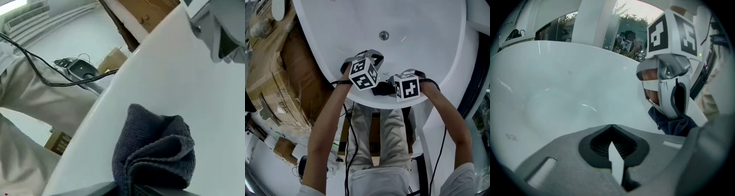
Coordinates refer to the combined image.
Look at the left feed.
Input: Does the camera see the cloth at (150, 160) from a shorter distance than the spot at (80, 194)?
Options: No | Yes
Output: No
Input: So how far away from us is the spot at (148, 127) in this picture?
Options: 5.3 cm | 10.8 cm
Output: 10.8 cm
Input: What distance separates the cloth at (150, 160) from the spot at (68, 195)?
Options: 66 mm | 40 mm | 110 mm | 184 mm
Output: 66 mm
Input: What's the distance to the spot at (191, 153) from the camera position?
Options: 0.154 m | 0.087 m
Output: 0.087 m
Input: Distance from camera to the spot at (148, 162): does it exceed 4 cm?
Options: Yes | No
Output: Yes
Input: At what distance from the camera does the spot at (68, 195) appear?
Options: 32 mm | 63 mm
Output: 63 mm
